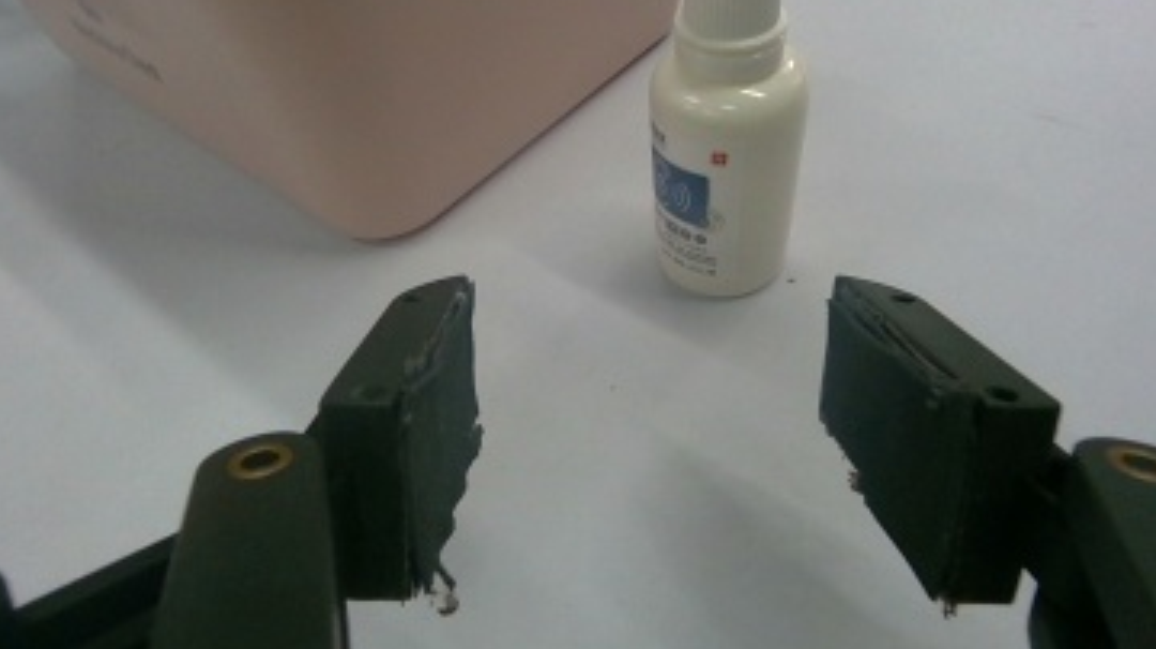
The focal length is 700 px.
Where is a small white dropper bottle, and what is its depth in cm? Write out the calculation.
Location: (727, 146)
Endpoints: (650, 101), (807, 101)
Size in pixels = 807 − 650 = 157 px
True size ≈ 2.9 cm
Depth = focal length × true size / size in pixels = 700 × 2.9 / 157 = 12.9 cm
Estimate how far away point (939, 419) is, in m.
0.073
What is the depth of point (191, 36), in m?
0.156
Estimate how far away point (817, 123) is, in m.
0.203
